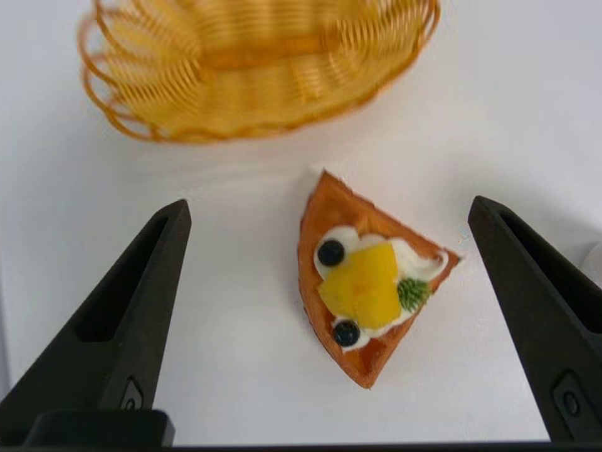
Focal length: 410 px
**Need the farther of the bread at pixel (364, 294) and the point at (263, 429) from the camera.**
point at (263, 429)

